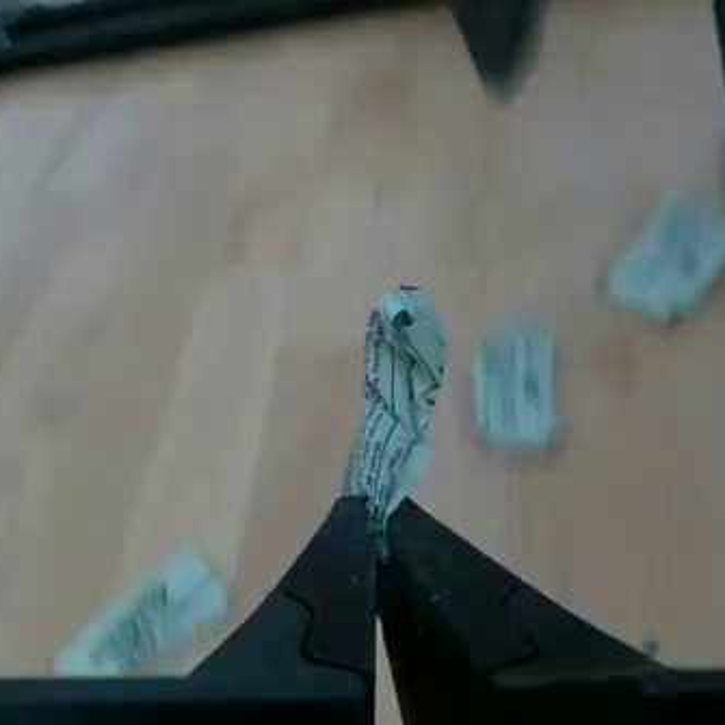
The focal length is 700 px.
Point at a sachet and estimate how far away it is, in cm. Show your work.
Location: (386, 488)
Edge pixels: (366, 408), (432, 417)
Size in pixels = √((432 - 366)² + (417 - 408)²) = 67 px
Physical size ≈ 1.1 cm
Depth = focal length × physical size / size in pixels = 700 × 1.1 / 67 = 11.5 cm
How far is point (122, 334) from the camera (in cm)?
33.9
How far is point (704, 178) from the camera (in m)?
0.309
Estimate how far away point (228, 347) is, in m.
0.318
